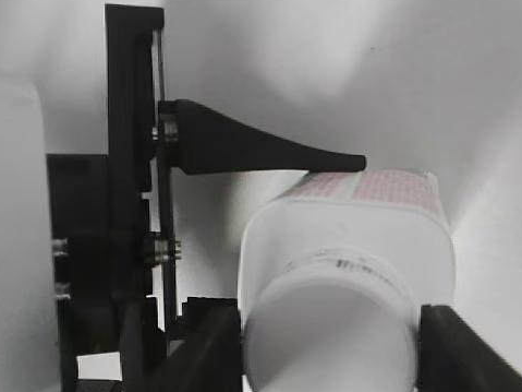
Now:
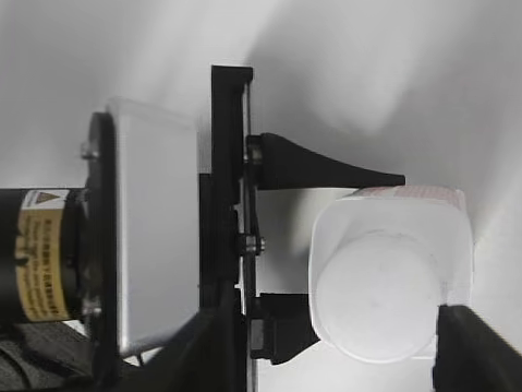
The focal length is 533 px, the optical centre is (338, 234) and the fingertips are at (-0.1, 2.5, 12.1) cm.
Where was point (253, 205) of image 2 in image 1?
[166, 197]
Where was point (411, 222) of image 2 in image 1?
[371, 239]
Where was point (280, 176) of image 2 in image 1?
[200, 159]
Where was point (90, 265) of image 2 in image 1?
out of view
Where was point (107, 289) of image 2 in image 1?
out of view
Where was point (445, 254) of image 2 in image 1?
[418, 280]
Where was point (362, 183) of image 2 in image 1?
[311, 167]
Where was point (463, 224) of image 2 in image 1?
[440, 238]
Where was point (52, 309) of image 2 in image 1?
out of view
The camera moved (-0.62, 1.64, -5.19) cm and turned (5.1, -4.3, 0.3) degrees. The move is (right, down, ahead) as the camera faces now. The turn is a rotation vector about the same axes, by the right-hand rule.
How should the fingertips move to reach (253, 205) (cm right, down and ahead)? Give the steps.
In image 1: (166, 197)
Lens distortion: small
Corrected for the turn = (166, 197) rotated by (-5.1, 4.3, -0.3) degrees = (209, 246)
Parallax in x = 209 - 253 = -44 px
Pixels from centre = 209 - 338 = -129 px
Depth = (focal length · move right - pixels from centre · move ahead) / parallax = (533 · (-0.62) - (-129) · (-5.19)) / (-44) = (-330.46 - 669.51) / (-44) = -999.97 / (-44) = 22.7 cm
Right of the camera = (x - centre x) · depth / focal length = (253 - 338) · 22.7 / 533 = -3.6 cm
Down from the camera = (y - centre y) · depth / focal length = (205 - 234) · 22.7 / 533 = -1.2 cm
From the fingertips = (right, down, depth) - fingertips = (-3.6, -1.2, 22.7) - (-0.1, 2.5, 12.1) = (-3.5, -3.7, 10.6) cm
Would closing now pinch that exact spot? no
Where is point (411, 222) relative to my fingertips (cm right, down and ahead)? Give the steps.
In image 1: (371, 239)
Lens distortion: small
Corrected for the turn = (371, 239) rotated by (-5.1, 4.3, -0.3) degrees = (412, 287)
Parallax in y = 287 - 222 = 65 px
Pixels from centre = 287 - 234 = 53 px
Depth = (focal length · move down - pixels from centre · move ahead) / parallax = (533 · 1.64 - 53 · (-5.19)) / 65 = (874.12 - (-275.07)) / 65 = 1149.19 / 65 = 17.7 cm
Right of the camera = (x - centre x) · depth / focal length = (411 - 338) · 17.7 / 533 = 2.4 cm
Down from the camera = (y - centre y) · depth / focal length = (222 - 234) · 17.7 / 533 = -0.4 cm
From the fingertips = (right, down, depth) - fingertips = (2.4, -0.4, 17.7) - (-0.1, 2.5, 12.1) = (2.5, -2.9, 5.6) cm
Would closing now pinch that exact spot? no
